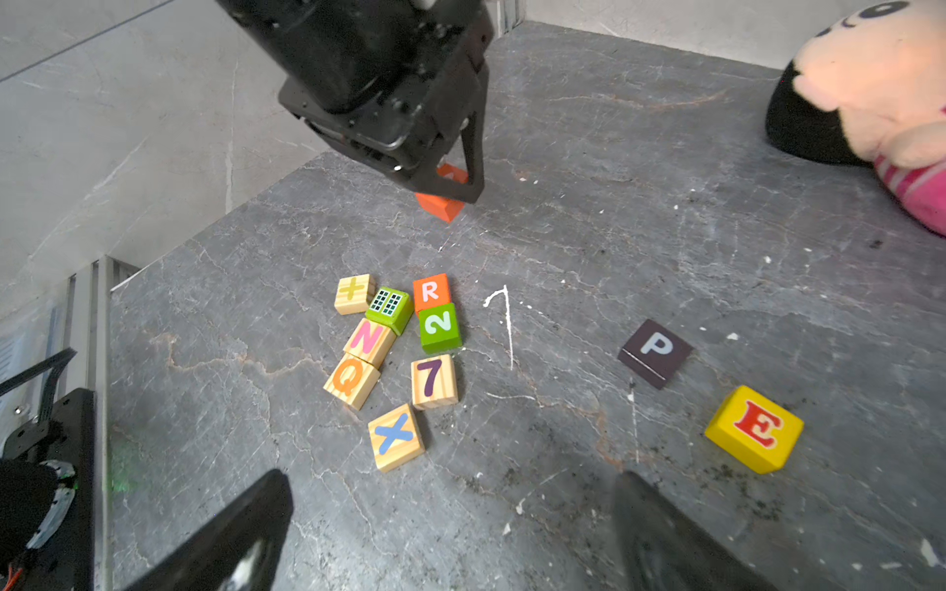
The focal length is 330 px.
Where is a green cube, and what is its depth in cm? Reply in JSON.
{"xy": [441, 339], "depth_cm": 24.4}
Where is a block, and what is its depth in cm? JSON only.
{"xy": [754, 427], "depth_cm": 17.1}
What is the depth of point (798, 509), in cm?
16.5
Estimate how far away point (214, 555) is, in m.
0.066
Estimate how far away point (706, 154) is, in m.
0.303
